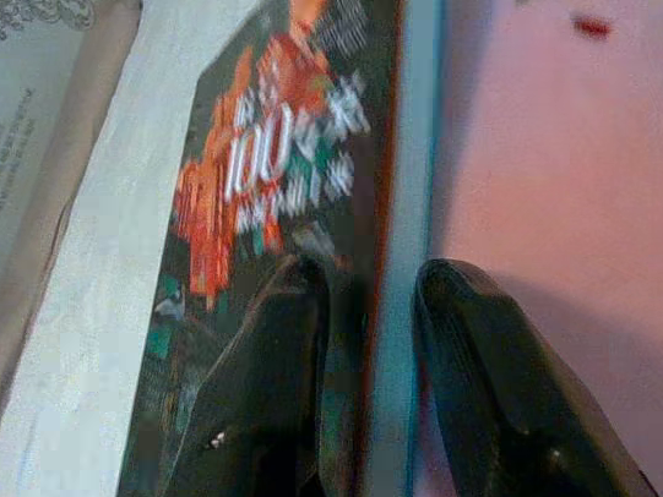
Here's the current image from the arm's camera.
Q: what is distance of the cover at [273, 149] to the camera
Roughly is fine.
A: 164 mm.
Q: what is distance of point [434, 291] to the camera
Roughly is fine.
A: 91 mm.
Q: what is distance of point [259, 88] to the camera
Roughly is fine.
A: 191 mm.
